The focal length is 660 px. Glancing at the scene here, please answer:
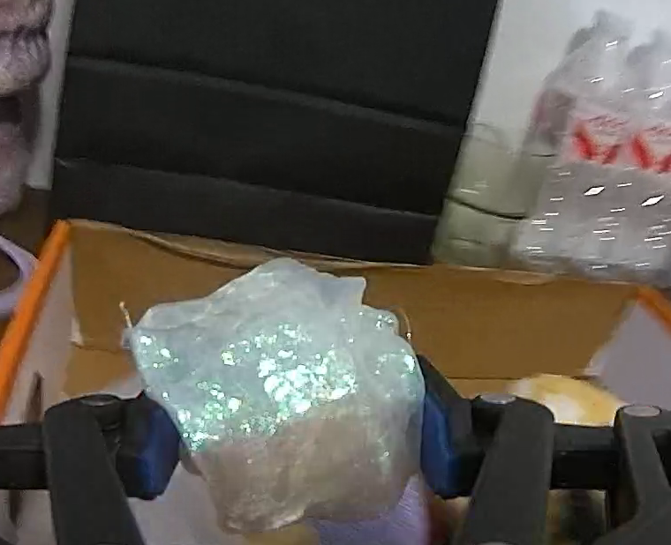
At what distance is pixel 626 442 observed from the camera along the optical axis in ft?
0.293

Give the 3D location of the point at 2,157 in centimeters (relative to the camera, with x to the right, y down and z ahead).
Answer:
(-22.6, -7.5, 40.1)

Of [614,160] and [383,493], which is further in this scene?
[614,160]

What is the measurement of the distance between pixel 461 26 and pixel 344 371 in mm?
306

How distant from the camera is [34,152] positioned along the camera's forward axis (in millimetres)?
452

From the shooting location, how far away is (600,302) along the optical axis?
0.370m

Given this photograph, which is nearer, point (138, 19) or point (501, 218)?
point (138, 19)

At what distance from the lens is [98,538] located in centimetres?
6.6

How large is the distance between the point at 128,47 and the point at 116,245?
13.2cm

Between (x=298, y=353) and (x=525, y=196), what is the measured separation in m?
0.431

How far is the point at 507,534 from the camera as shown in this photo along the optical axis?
0.224 feet

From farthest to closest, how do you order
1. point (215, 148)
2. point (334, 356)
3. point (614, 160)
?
point (614, 160), point (215, 148), point (334, 356)

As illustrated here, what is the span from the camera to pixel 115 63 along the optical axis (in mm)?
355

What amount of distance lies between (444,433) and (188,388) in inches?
1.87

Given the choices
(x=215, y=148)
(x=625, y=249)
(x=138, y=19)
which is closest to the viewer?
(x=138, y=19)

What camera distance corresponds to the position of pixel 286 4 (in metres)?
0.360

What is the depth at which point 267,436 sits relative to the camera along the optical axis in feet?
0.387

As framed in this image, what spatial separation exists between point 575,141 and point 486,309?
0.690ft

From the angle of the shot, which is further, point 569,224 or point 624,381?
point 569,224

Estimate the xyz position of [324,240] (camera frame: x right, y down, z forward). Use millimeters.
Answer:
(-7, -21, 426)

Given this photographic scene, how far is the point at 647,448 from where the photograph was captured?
0.282 feet

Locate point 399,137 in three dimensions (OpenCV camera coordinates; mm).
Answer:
(40, -83, 401)

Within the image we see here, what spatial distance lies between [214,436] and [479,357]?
0.276 m
